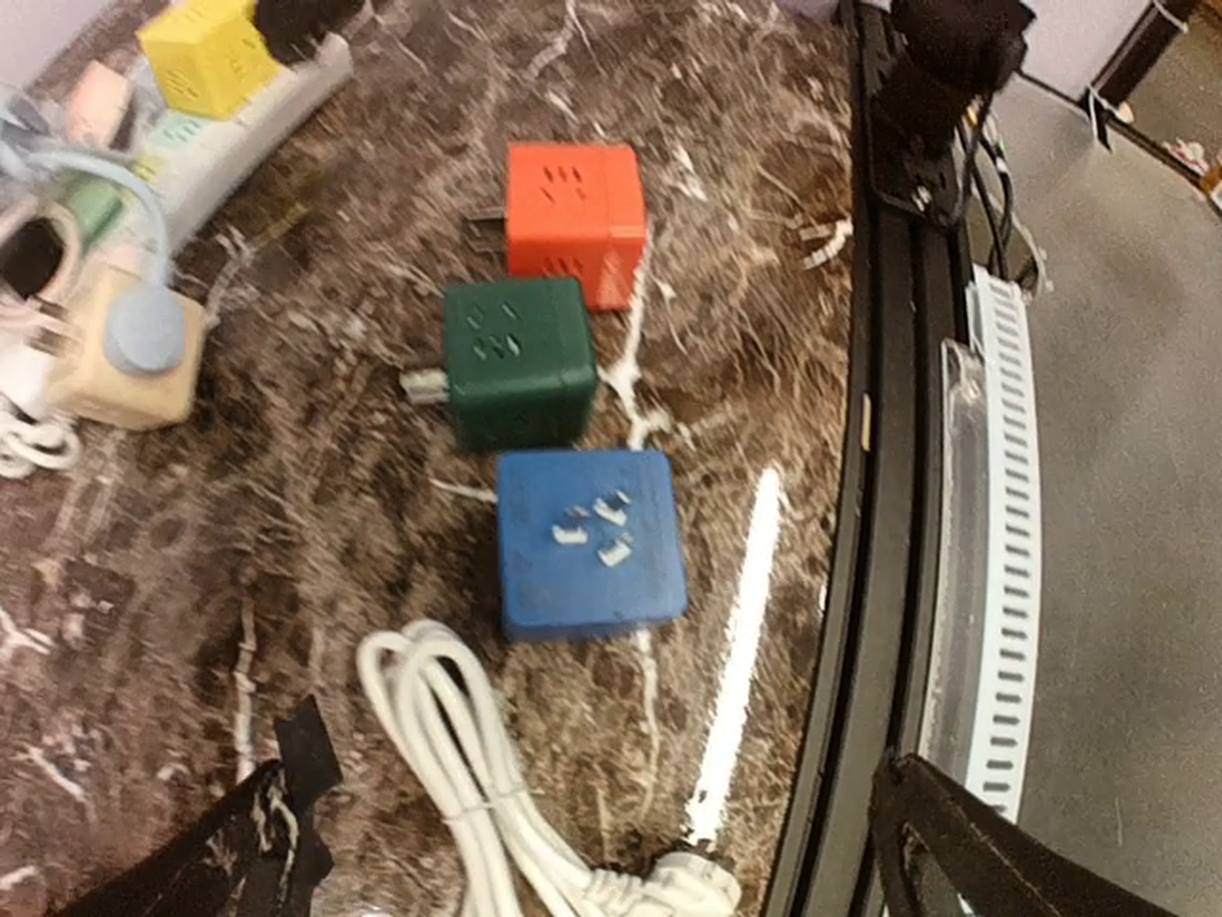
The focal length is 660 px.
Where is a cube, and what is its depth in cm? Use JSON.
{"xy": [569, 587], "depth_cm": 20.7}
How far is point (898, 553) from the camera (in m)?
0.286
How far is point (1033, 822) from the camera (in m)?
0.238
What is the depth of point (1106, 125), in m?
0.474
